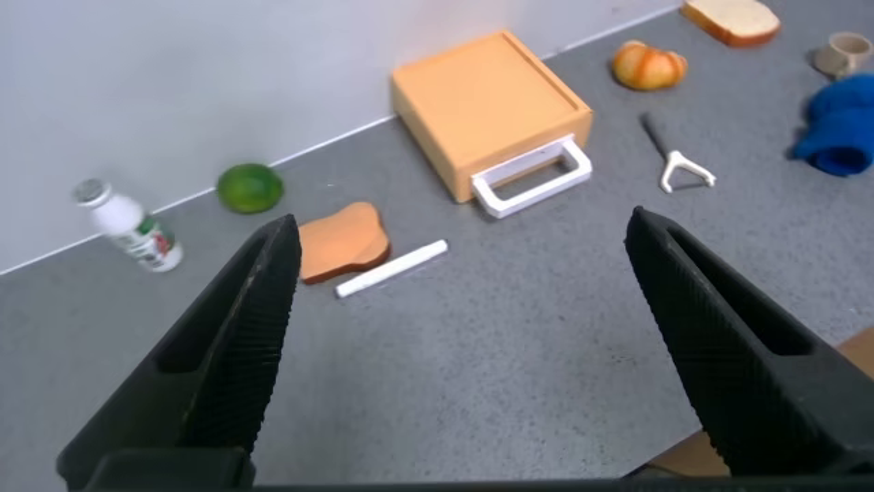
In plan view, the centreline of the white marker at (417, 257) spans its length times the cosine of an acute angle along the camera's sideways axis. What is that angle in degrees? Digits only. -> 26
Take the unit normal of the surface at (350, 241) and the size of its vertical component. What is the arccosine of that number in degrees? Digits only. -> 1
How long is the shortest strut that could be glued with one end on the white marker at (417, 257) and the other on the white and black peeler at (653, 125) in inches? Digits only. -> 11.4
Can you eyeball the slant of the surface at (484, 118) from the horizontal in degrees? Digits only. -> 1
